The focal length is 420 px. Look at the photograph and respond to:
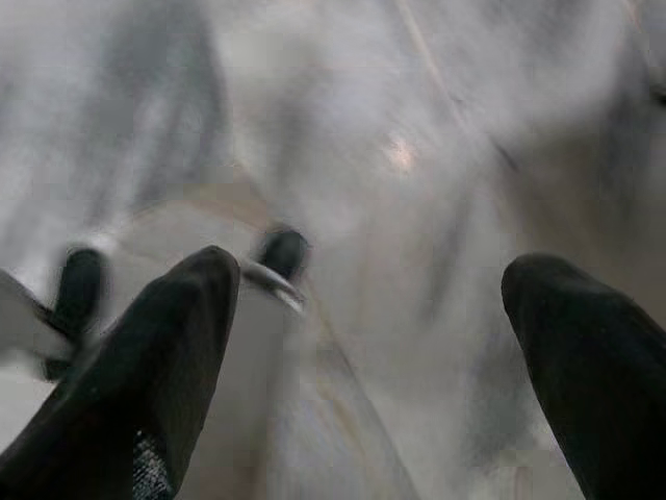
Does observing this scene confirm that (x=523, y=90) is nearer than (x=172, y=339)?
No

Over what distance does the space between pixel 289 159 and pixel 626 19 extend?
57.0 cm

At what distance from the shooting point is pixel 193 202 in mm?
605

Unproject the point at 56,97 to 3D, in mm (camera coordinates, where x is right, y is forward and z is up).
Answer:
(-382, 583, 205)

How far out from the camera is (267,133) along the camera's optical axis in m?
0.61

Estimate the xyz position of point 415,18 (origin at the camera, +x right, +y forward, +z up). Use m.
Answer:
(0.123, 0.627, 0.338)

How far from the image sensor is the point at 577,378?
72mm

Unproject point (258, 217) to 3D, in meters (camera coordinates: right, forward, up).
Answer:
(-0.108, 0.615, 0.041)

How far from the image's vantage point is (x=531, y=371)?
9.0 centimetres

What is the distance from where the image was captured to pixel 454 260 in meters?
0.64

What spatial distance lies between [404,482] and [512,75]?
2.117 ft

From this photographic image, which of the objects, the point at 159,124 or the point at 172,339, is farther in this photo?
the point at 159,124

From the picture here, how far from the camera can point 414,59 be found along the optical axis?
628 mm

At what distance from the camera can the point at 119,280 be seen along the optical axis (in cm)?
59.6

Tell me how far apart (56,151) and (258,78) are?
0.30 metres

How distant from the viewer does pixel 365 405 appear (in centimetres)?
63.8

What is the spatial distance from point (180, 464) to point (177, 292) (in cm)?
2.8

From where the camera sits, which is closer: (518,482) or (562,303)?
(562,303)

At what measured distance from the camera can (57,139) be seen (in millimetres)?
584

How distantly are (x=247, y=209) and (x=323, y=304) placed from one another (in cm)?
17.8

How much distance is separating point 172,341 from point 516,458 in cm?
74.1
